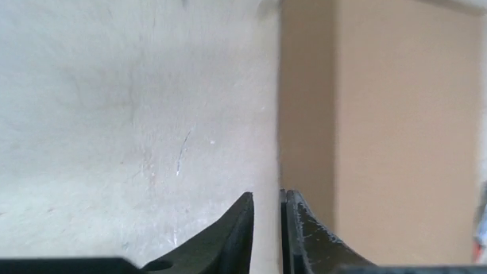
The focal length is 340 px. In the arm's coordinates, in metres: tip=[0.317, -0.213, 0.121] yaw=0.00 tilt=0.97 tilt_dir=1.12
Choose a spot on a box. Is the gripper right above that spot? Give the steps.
Box: pixel (380, 79)
Where the gripper would land: (198, 173)
Gap right in the picture ≈ 0.102 m
Gap up in the picture ≈ 0.065 m
Picture right, in the arm's axes = (cos(yaw), sin(yaw)) = (cos(0.00), sin(0.00)) = (1.000, 0.000)
Picture up, in the arm's axes = (-sin(yaw), cos(yaw)) = (0.000, 1.000)
Move = gap right · picture right + gap up · picture up = 0.102 · (1.000, 0.000) + 0.065 · (0.000, 1.000) = (0.102, 0.065) m
New position = tip + move = (0.317, -0.213) + (0.102, 0.065) = (0.419, -0.148) m
Distance to move = √(0.102² + 0.065²) = 0.121 m
Lined up (within 0.02 m)? 0.121 ≥ 0.02, so no
